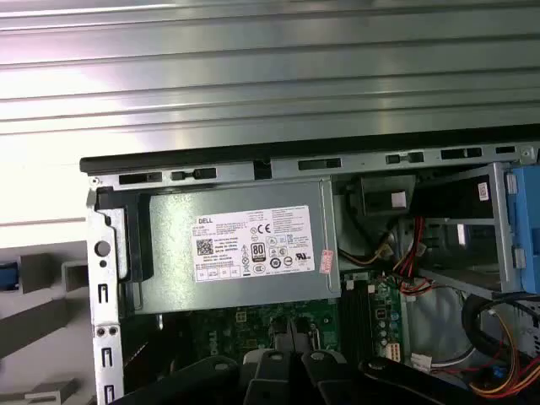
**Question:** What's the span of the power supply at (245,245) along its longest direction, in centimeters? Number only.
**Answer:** 11.9

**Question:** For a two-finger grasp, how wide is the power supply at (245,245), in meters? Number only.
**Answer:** 0.076

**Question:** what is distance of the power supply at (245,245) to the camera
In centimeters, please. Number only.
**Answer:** 21.6

